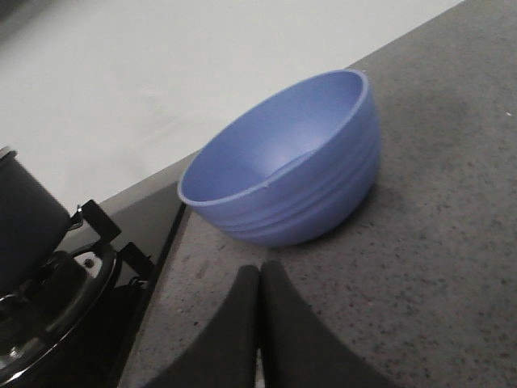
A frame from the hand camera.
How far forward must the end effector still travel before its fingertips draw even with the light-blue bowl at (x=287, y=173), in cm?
9.5 centimeters.
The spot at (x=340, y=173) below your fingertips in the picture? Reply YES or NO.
NO.
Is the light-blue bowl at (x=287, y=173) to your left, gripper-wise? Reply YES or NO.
NO.
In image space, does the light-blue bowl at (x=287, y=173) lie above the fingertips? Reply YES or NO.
YES.
